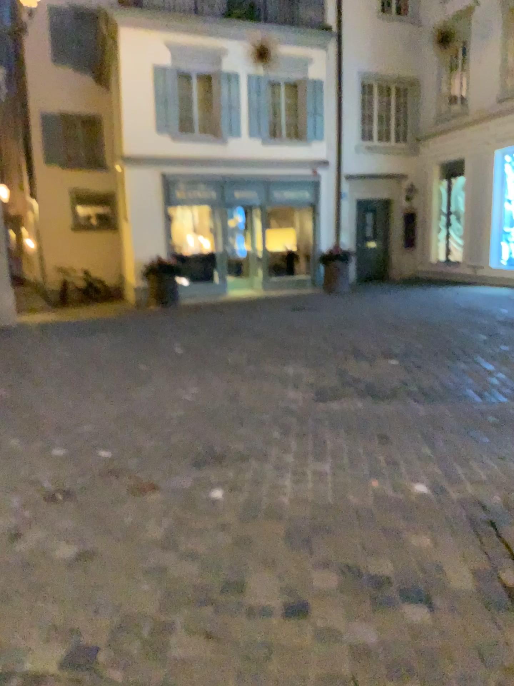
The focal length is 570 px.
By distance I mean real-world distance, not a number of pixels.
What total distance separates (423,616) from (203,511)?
111 centimetres

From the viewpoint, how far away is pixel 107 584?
2.17 metres

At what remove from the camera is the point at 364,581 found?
2137 millimetres

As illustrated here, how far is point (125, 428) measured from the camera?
3936mm

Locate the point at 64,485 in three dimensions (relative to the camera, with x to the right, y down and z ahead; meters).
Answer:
(-1.01, 0.79, 3.02)

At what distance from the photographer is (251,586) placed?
2.13m

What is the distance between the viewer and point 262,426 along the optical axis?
12.8 feet

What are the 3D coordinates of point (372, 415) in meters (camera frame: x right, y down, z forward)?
(0.83, 0.57, 4.08)

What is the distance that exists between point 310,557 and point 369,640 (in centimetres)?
48

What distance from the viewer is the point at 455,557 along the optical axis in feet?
7.45

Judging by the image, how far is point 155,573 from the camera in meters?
2.23

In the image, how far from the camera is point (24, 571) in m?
2.27

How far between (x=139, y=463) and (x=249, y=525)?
985 millimetres

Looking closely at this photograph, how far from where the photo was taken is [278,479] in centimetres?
302

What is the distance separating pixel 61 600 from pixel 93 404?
256 centimetres

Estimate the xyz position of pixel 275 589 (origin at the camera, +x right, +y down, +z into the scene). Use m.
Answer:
(0.07, 0.93, 2.11)

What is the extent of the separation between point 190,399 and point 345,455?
1691 millimetres
